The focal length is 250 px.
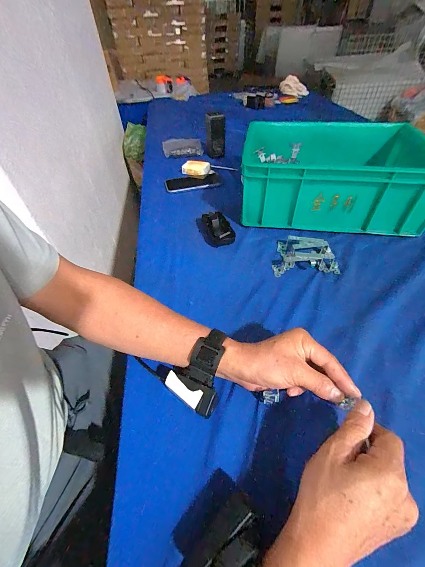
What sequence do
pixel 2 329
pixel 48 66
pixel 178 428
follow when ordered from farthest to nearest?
pixel 48 66, pixel 178 428, pixel 2 329

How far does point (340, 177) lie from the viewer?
482mm

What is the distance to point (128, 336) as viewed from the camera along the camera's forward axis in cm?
32.1

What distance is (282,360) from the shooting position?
0.941 feet

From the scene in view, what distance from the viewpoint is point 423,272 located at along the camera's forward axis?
0.51 metres

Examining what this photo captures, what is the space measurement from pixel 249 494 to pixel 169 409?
0.13 metres

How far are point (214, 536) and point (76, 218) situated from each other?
95.6 centimetres

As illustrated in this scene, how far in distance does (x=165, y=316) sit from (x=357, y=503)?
25.5 cm

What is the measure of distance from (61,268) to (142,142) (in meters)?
1.37

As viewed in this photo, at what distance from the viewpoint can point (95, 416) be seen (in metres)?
0.43

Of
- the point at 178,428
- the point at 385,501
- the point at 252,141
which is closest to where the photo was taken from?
the point at 385,501

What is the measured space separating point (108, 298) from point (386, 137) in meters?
0.78

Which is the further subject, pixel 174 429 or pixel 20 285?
pixel 174 429

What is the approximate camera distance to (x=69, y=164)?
0.88 m

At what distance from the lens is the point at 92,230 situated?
1.01 m

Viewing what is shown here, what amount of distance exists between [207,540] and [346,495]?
0.461ft

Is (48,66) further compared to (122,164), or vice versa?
(122,164)

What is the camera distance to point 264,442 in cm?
29.8

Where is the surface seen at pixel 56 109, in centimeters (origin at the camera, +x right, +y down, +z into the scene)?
(-50.2, -56.0, 80.6)

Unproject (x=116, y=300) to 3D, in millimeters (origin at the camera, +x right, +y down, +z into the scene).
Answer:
(-123, 22, 323)

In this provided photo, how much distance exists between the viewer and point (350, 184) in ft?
1.61

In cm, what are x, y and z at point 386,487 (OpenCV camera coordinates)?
(13.6, 15.9, 19.6)

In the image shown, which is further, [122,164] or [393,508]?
[122,164]
